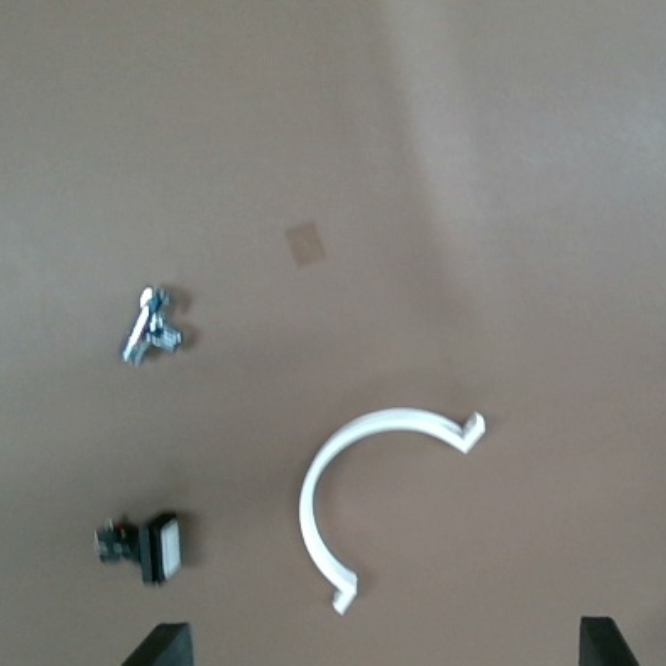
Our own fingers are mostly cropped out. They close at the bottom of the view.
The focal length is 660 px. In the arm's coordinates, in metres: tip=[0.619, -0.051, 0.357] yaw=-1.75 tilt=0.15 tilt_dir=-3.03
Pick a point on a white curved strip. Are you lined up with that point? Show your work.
White curved strip: at (401, 420)
Going straight down, the gripper lands at: (396, 358)
Gap right in the picture: about 0.001 m
Gap up in the picture: about -0.047 m
Picture right, in the arm's axes = (cos(yaw), sin(yaw)) = (cos(-1.75), sin(-1.75)) = (-0.178, -0.984)
Picture up, in the arm's axes = (-sin(yaw), cos(yaw)) = (0.984, -0.178)
Move = gap right * picture right + gap up * picture up = 0.001 * (-0.178, -0.984) + (-0.047) * (0.984, -0.178) = (-0.046, 0.007) m
Target = tip + move = (0.619, -0.051) + (-0.046, 0.007) = (0.573, -0.044) m
Distance to move = sqrt((-0.046)^2 + 0.007^2) = 0.047 m
Lined up (within 0.02 m)? 0.047 >= 0.02, so no
